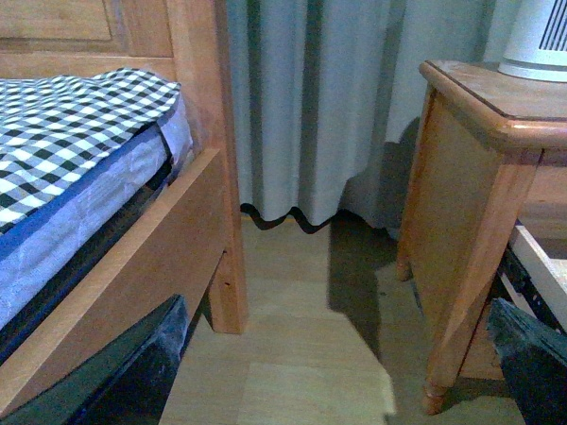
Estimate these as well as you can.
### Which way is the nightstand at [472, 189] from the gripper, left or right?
Right, I think.

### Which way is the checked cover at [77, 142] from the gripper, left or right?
Left, I think.

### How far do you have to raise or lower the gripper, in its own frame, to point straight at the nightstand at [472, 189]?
Shift 4.4 inches down.

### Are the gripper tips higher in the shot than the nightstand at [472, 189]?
Nope.

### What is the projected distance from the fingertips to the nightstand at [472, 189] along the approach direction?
Estimated 13.4 inches.

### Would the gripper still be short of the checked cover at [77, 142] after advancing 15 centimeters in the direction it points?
yep

